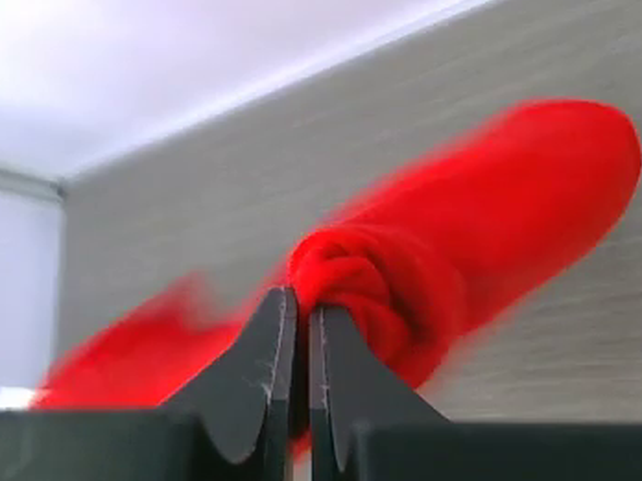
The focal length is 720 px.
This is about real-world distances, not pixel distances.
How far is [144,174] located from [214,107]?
0.434ft

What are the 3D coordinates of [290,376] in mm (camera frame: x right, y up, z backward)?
(-4, -19, -99)

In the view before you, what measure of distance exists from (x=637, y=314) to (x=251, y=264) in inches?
13.58

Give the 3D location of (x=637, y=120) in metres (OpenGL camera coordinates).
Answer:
(0.199, 0.076, -0.451)

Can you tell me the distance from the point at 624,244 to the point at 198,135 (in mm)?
460

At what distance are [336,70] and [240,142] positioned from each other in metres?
0.13

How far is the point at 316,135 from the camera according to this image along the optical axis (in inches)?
25.16

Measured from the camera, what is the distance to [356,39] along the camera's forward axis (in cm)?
61.7

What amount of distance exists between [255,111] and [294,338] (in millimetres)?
610

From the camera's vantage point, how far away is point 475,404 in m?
0.50

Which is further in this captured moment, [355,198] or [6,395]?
[6,395]

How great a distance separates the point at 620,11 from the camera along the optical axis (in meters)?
0.47

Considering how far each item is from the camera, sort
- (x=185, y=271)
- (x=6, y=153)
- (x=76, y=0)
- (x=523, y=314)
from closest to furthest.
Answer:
(x=523, y=314) < (x=76, y=0) < (x=185, y=271) < (x=6, y=153)

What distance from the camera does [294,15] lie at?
584mm

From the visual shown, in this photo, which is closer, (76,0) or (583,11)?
(583,11)

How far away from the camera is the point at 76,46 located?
633 mm

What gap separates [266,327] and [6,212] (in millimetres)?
903

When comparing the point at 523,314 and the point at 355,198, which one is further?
the point at 355,198

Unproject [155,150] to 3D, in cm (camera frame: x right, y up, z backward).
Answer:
(-18.5, 10.2, -80.7)

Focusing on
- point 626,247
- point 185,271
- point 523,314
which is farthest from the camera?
point 185,271

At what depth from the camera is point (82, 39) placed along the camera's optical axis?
2.031 ft

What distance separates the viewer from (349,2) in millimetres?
566

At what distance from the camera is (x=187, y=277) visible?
730 mm
